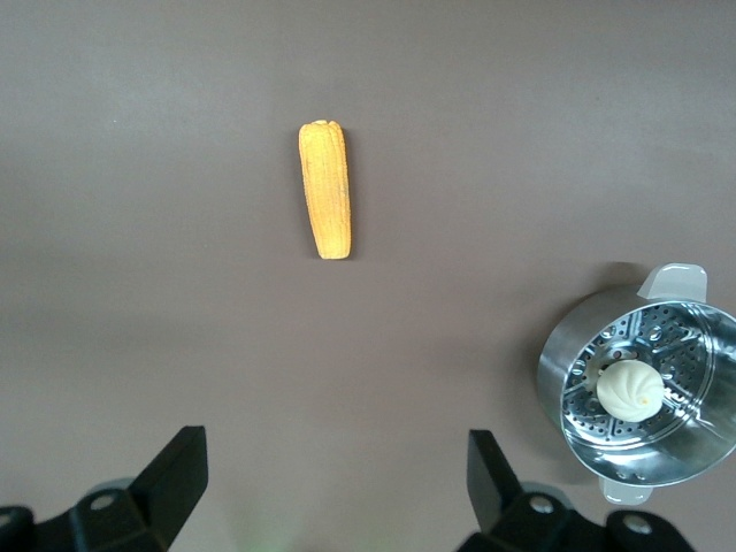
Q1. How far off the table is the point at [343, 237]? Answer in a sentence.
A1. Its height is 1.3 inches.

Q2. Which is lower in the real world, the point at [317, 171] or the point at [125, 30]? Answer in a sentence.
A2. It's the point at [125, 30].

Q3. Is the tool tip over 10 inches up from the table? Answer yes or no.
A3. yes

